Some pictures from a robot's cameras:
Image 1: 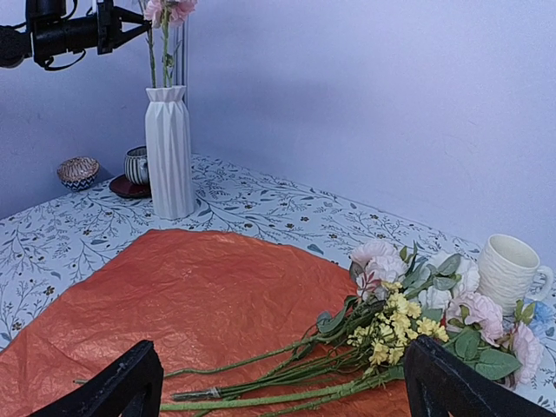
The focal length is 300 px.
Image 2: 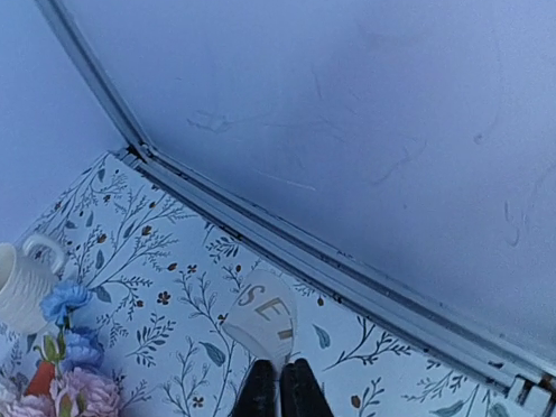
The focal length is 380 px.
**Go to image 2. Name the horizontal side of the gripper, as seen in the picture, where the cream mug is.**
left

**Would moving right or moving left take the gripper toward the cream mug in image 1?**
right

